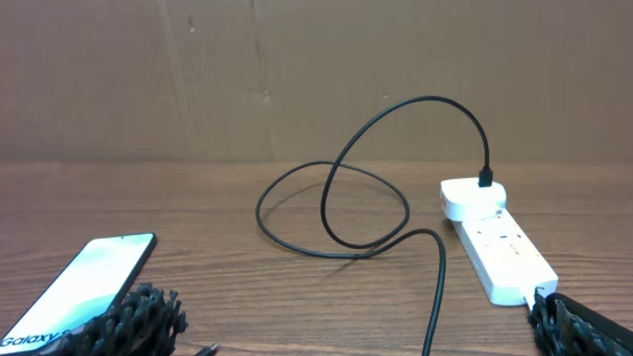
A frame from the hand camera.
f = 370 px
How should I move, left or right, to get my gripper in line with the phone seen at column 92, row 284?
left
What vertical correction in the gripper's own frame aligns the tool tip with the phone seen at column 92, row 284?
6.9 in down
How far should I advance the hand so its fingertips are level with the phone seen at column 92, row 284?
about 8.2 in
